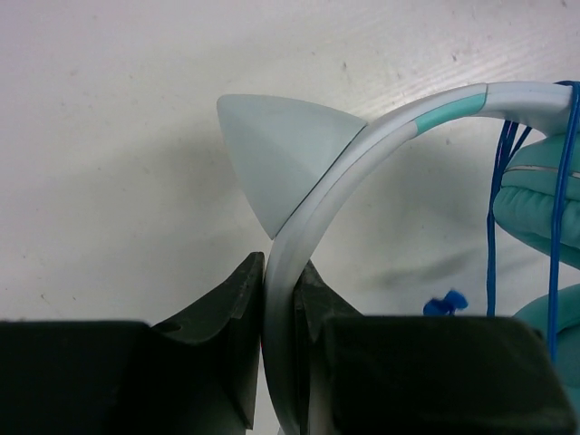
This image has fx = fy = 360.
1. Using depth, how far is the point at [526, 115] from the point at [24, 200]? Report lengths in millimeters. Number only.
292
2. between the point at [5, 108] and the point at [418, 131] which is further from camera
point at [5, 108]
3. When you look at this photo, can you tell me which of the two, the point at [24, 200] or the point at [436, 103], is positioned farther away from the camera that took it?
point at [24, 200]
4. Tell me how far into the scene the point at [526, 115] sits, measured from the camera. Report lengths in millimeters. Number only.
107
